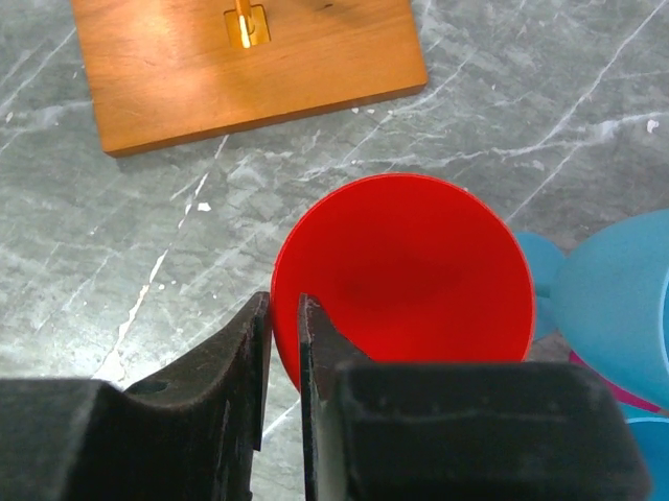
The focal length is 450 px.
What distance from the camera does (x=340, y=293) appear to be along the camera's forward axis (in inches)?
7.24

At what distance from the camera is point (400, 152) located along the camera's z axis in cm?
31.2

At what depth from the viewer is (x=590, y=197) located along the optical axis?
324 millimetres

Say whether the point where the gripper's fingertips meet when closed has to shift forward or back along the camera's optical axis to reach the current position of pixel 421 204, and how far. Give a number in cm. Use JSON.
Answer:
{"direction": "forward", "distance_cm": 2.4}

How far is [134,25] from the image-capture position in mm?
276

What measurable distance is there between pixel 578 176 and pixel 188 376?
1.049ft

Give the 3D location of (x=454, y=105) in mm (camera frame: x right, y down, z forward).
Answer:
(81, -99, 316)

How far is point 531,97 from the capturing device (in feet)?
1.054

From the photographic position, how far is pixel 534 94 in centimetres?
32.2

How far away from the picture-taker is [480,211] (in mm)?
168

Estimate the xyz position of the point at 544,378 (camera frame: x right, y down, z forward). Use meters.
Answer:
(0.016, 0.010, 0.036)

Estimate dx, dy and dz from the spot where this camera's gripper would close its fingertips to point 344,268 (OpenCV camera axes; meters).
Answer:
(0.020, -0.011, 0.034)

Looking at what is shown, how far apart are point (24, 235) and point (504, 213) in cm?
32.3

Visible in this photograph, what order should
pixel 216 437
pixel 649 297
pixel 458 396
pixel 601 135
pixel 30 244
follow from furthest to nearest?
pixel 601 135
pixel 30 244
pixel 649 297
pixel 216 437
pixel 458 396

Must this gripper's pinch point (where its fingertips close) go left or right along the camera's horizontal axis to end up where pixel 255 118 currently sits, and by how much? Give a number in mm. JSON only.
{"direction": "left", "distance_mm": 34}

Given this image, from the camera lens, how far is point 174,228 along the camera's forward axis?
11.63 inches

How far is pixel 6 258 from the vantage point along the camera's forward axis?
28.4 cm

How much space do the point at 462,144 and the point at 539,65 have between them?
79mm

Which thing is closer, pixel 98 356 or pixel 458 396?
pixel 458 396

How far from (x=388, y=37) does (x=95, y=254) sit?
0.238 meters

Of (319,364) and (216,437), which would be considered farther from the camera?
(319,364)

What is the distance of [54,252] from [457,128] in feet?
0.930

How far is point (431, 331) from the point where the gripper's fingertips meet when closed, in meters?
0.065

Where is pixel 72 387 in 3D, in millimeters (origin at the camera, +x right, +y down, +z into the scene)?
(-20, 10, 33)

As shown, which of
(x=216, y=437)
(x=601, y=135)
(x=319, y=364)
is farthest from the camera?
(x=601, y=135)

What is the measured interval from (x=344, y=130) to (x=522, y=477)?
0.963 ft

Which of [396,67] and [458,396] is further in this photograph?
[396,67]
